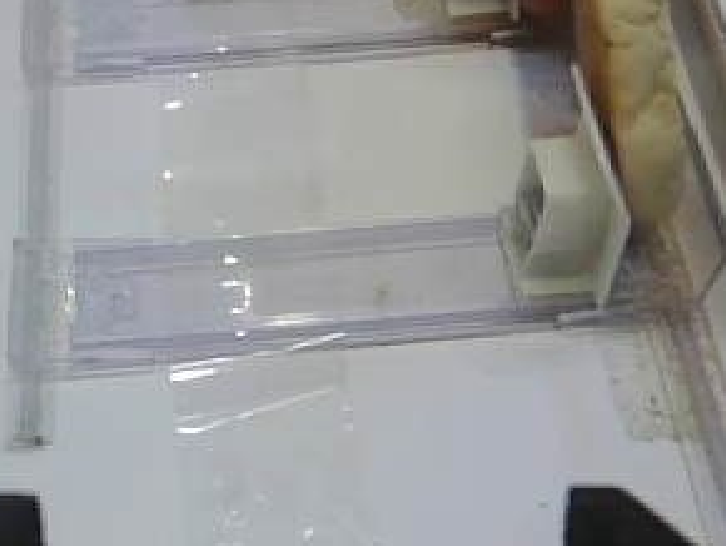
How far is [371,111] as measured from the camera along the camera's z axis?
0.362 meters

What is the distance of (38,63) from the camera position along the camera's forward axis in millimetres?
370

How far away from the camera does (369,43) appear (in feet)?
1.237

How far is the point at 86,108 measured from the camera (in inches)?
14.17

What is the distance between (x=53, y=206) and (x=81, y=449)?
77 millimetres

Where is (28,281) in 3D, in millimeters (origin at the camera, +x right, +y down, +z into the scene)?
(-90, 2, 325)

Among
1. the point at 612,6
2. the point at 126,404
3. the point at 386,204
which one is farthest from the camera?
the point at 386,204

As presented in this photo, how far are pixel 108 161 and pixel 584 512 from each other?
0.261 metres

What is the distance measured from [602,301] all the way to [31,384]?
0.148 m

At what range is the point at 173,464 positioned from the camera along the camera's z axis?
11.70 inches

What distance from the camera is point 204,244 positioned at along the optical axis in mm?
334

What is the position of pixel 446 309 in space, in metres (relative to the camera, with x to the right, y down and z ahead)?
(0.022, 0.010, 0.324)

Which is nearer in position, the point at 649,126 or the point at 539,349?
the point at 649,126

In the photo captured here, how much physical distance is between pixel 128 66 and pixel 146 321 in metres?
0.092

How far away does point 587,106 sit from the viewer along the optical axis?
0.948ft

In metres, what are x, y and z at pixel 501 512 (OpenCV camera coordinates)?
(0.033, 0.057, 0.293)

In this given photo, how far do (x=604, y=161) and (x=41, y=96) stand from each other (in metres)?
0.172

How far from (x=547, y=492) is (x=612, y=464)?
0.018m

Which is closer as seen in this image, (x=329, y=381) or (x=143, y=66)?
(x=329, y=381)

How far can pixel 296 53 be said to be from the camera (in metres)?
0.374

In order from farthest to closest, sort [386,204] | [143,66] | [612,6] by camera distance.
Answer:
1. [143,66]
2. [386,204]
3. [612,6]

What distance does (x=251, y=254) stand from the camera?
1.091 ft

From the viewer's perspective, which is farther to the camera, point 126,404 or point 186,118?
point 186,118
